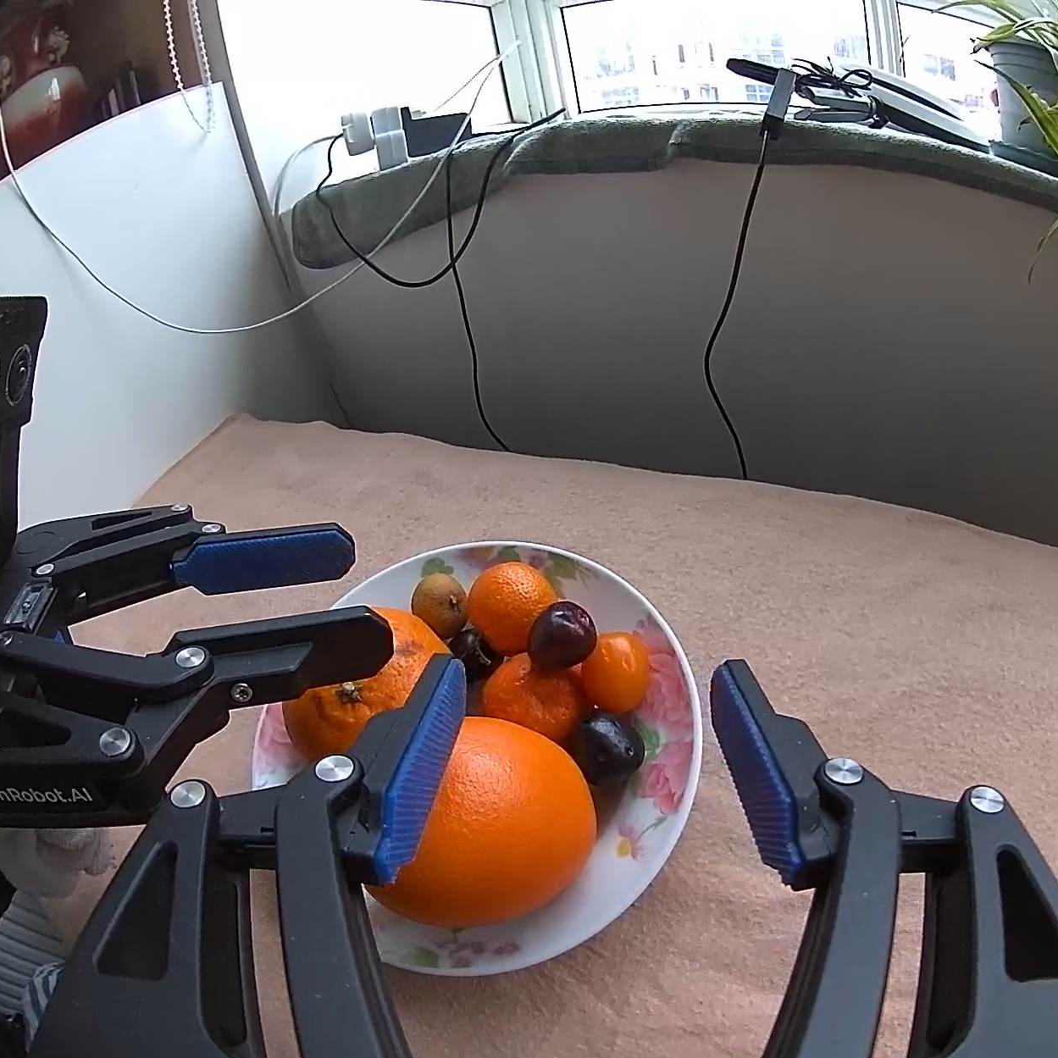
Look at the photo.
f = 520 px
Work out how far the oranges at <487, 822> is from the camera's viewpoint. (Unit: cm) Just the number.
11.2
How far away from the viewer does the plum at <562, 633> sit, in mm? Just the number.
163
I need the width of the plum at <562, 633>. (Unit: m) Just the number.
0.024
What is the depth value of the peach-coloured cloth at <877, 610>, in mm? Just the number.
209
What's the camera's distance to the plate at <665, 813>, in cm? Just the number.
14.3
